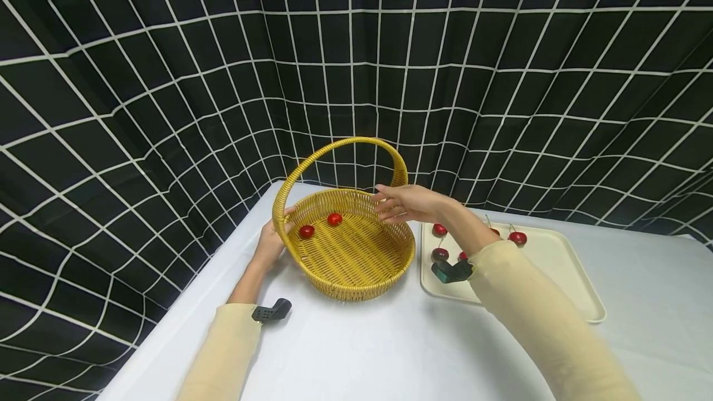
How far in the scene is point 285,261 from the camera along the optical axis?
1.762 feet

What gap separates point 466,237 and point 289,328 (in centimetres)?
32.2

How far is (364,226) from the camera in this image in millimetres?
603

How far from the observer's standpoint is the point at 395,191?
43.5 cm

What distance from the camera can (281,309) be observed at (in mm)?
426

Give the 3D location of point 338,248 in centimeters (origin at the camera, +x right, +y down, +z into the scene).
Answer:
(-2.6, 11.3, 55.8)

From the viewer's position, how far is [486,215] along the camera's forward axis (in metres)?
0.592

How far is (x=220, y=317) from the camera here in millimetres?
386

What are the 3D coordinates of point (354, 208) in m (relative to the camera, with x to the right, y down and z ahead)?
(0.010, 0.022, 0.626)

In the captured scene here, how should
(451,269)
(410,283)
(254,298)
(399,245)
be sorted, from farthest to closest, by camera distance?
(399,245) > (410,283) > (254,298) > (451,269)

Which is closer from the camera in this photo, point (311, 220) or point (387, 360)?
point (387, 360)

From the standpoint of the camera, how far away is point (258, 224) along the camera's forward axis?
0.623 meters

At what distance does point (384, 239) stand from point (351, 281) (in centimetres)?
13.0

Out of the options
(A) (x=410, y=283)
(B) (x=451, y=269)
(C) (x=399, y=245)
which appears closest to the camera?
(B) (x=451, y=269)

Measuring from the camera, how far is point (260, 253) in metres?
0.468

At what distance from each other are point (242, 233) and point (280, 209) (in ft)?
0.940

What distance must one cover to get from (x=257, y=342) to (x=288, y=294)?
0.109 m

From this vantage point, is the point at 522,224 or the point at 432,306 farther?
the point at 522,224

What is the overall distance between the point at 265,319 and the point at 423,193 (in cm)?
32.7

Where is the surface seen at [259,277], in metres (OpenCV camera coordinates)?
(-0.153, 0.144, 0.444)

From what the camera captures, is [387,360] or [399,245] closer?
[387,360]

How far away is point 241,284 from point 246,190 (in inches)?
13.88

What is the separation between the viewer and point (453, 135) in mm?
554
